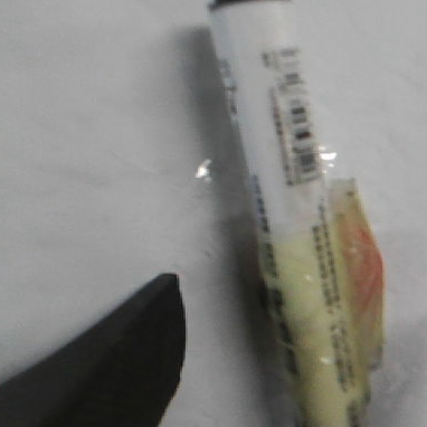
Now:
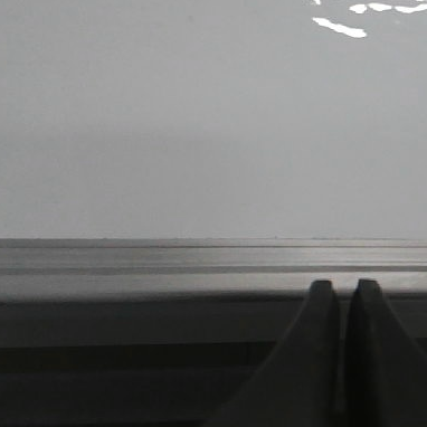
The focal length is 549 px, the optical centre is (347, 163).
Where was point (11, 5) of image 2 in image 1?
out of view
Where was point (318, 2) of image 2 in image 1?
out of view
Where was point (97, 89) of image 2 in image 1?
out of view
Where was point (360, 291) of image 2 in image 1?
on the gripper
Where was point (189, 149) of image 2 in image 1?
out of view
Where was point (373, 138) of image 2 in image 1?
out of view
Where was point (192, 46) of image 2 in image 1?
out of view
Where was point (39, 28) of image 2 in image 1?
out of view
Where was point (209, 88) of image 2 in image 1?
out of view
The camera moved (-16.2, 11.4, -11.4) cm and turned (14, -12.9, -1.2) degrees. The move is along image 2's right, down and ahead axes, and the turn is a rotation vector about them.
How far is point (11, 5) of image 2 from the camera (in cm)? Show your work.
In image 1: out of view, so can't triangulate
Depth by eye ≈ 18.7 cm
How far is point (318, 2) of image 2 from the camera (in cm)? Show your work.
In image 1: out of view, so can't triangulate
Depth by eye ≈ 20.3 cm
